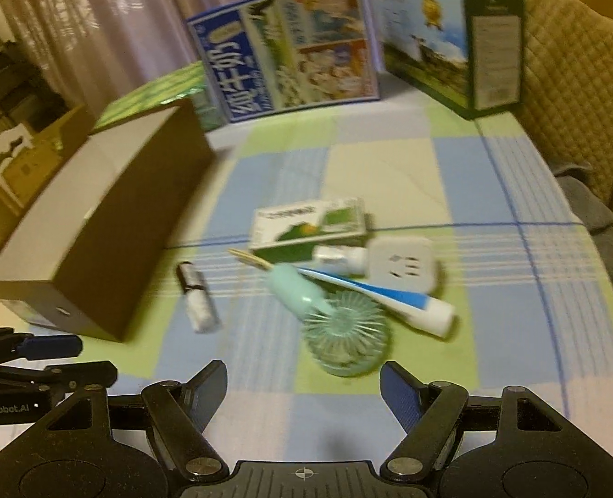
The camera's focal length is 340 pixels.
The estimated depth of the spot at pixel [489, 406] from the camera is 2.9 in.
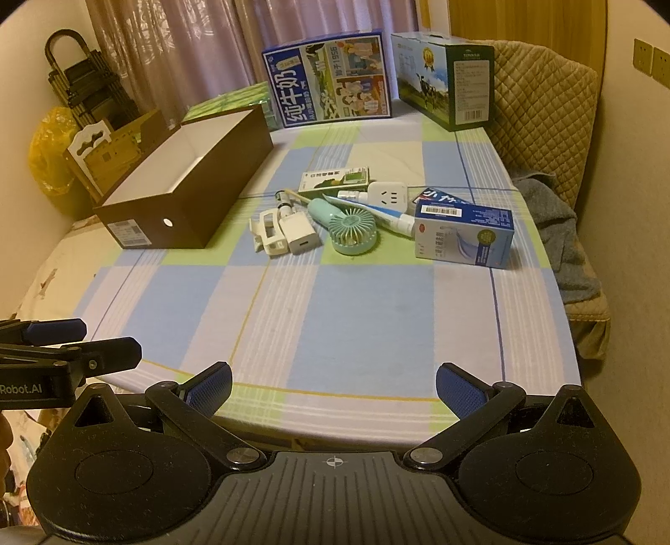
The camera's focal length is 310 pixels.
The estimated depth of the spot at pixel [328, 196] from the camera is 17.6 in.
